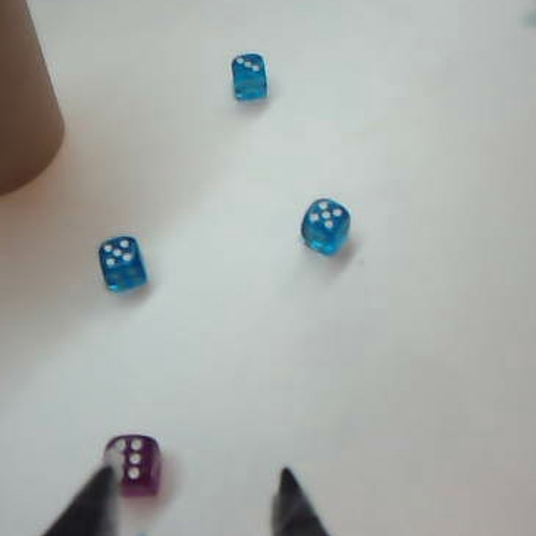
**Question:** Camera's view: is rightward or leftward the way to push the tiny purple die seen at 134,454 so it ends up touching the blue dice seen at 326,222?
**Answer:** Rightward.

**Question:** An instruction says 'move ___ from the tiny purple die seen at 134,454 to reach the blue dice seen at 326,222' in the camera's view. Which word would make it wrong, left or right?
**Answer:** Left.

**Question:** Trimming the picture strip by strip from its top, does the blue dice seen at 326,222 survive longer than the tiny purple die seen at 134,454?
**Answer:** No.

